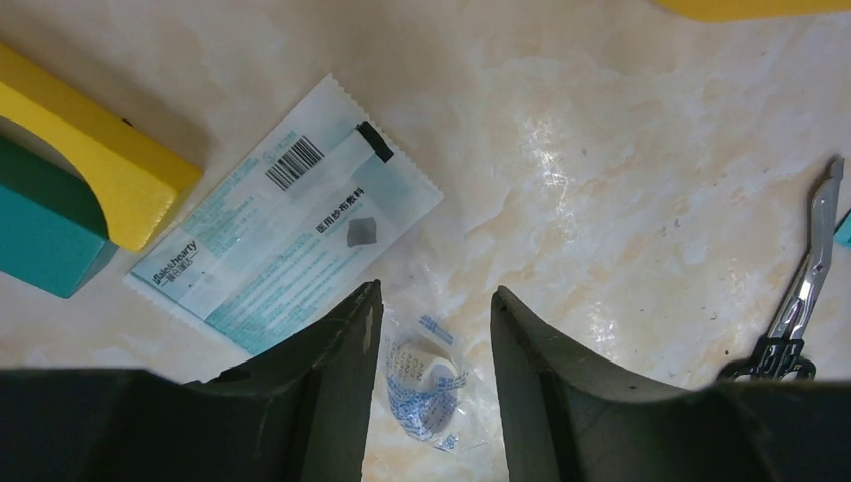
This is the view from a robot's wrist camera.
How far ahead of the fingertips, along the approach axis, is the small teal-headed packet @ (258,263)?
15 mm
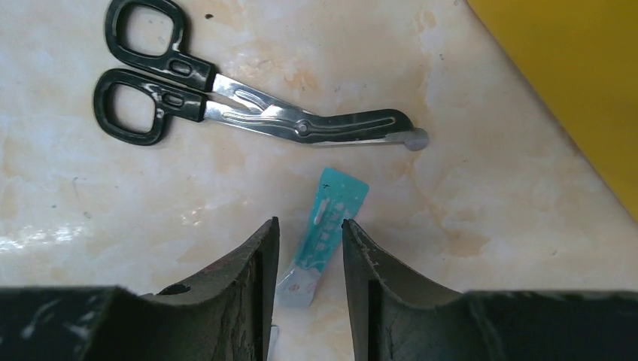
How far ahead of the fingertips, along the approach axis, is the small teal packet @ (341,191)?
16 mm
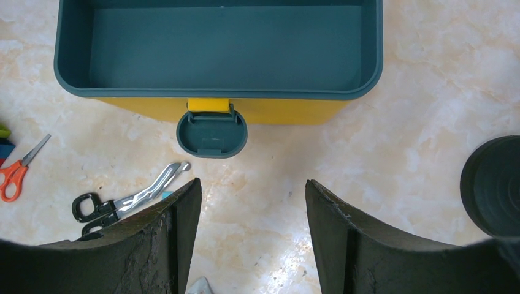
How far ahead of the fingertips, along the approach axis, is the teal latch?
47 mm
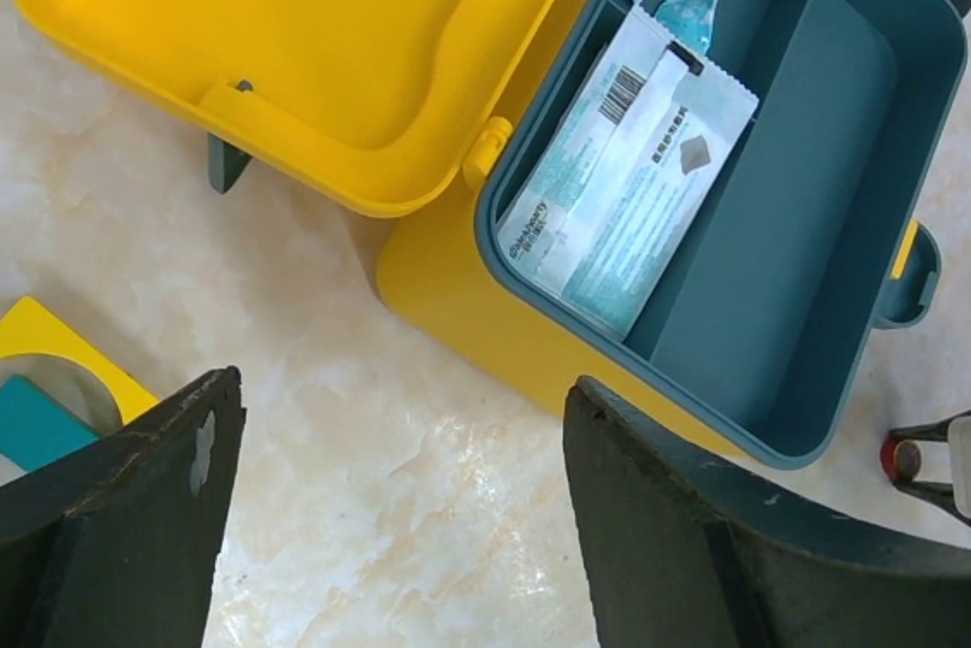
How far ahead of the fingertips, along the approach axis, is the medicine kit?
168 mm
